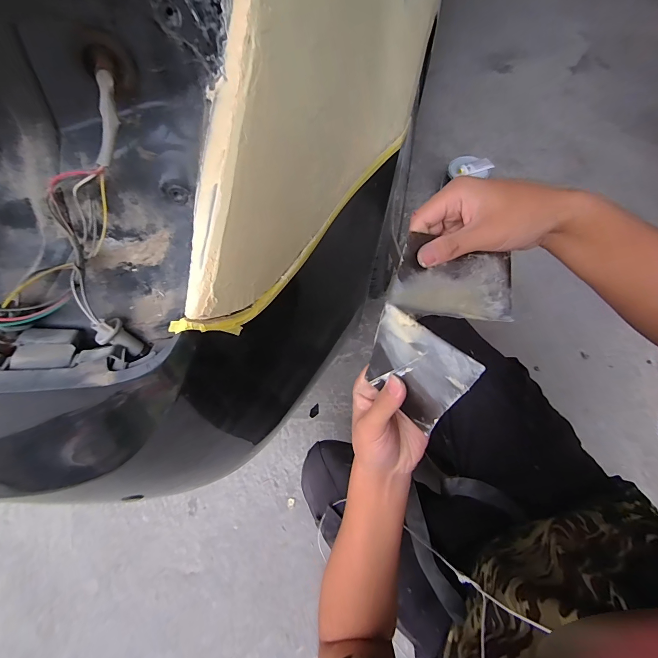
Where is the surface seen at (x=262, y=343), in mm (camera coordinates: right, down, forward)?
(-109, 24, 548)

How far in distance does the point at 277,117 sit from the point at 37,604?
3.863 feet

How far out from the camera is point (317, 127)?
362mm

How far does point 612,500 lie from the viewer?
46.2 centimetres

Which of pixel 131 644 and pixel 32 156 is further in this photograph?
pixel 131 644

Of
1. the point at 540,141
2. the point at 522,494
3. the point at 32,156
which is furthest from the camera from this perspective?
the point at 540,141

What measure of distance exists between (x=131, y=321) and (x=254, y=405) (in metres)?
0.256

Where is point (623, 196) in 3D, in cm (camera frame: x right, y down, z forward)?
(116.6, -52.4, 132.6)

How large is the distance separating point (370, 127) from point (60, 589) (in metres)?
1.209

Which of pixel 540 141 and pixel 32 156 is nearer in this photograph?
pixel 32 156

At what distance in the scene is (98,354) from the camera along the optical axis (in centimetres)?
30.4

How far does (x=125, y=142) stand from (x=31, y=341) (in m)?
0.193

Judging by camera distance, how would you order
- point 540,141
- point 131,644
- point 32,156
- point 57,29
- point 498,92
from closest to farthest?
point 57,29
point 32,156
point 131,644
point 540,141
point 498,92

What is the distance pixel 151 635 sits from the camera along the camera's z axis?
2.471 feet

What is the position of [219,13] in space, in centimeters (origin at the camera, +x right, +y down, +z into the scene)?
(-8.2, -23.5, 24.9)

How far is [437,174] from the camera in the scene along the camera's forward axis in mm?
1378

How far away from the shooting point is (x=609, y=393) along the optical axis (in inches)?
38.17

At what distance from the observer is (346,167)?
0.450 meters

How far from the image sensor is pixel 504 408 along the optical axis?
0.502m

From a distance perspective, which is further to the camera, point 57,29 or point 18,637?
point 18,637

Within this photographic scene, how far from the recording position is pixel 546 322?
3.534 feet

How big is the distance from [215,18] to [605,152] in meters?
1.692

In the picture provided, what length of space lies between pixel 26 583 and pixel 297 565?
26.42 inches
